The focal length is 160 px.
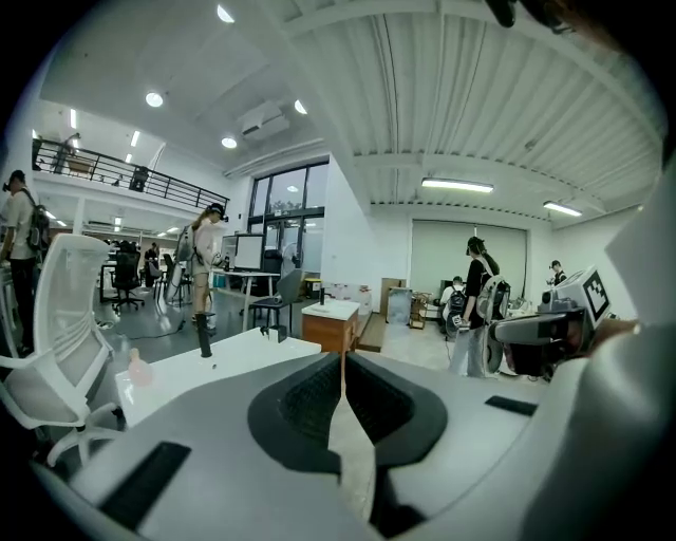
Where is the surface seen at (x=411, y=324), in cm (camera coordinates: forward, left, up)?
(314.8, -150.0, -109.5)

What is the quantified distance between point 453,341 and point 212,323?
3.861m

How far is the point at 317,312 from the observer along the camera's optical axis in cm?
134.2

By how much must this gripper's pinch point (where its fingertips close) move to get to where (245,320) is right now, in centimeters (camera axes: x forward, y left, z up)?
(154.5, 110.0, -49.5)

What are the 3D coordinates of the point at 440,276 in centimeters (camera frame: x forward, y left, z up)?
(362.4, -250.7, -7.7)

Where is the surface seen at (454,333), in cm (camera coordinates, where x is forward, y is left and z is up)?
(260.7, -220.2, -116.1)

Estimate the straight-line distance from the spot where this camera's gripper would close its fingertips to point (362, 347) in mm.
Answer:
2364

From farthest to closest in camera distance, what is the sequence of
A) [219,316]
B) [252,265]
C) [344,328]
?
[219,316], [252,265], [344,328]

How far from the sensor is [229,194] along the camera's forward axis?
5832 mm

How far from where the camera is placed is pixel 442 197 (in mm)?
3137

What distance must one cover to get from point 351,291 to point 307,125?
545.1 centimetres

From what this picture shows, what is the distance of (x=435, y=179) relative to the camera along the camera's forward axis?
79.63 inches

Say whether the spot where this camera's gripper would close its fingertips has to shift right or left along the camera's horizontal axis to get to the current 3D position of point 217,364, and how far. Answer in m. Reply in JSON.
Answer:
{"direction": "left", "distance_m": 0.475}

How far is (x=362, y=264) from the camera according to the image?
4.140m

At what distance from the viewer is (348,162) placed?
2.010 metres

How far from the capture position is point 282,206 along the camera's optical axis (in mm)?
5344

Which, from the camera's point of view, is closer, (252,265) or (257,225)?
(252,265)

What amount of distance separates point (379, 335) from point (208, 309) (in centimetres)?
310.6

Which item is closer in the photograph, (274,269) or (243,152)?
(274,269)

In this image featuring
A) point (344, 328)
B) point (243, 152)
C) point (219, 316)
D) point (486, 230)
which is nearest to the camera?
point (344, 328)

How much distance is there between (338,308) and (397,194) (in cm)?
309.4

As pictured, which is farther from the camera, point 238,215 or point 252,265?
point 238,215

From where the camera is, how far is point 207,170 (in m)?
4.669

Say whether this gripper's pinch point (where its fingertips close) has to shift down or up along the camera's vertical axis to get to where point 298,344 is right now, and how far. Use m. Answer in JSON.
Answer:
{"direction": "down", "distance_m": 0.295}

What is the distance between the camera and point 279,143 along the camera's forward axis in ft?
15.479

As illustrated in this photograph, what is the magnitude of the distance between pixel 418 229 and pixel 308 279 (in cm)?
317.5

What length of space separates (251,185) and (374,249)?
18.828 feet
